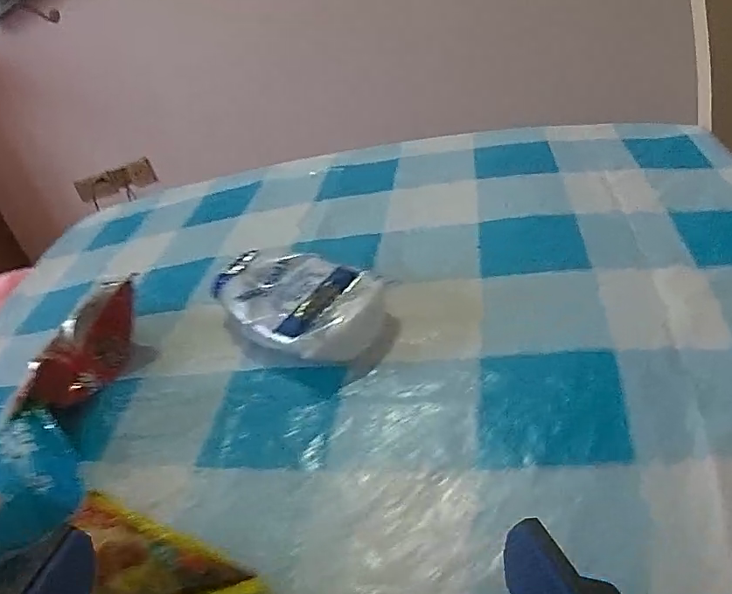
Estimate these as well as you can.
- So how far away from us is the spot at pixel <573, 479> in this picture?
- The spot at pixel <573, 479> lies at roughly 16.4 cm from the camera.
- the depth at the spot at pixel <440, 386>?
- From the viewpoint of this photo, the spot at pixel <440, 386> is 21.2 cm away.
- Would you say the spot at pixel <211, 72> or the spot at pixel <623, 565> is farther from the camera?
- Between the spot at pixel <211, 72> and the spot at pixel <623, 565>, the object deeper in the scene is the spot at pixel <211, 72>.
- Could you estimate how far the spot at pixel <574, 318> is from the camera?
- From the viewpoint of this photo, the spot at pixel <574, 318> is 22.5 cm away.
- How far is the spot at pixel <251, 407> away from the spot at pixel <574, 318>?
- The distance from the spot at pixel <251, 407> to the spot at pixel <574, 318> is 14.7 cm.
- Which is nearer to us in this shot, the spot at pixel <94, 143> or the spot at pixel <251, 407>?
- In the depth comparison of the spot at pixel <94, 143> and the spot at pixel <251, 407>, the closer one is the spot at pixel <251, 407>.
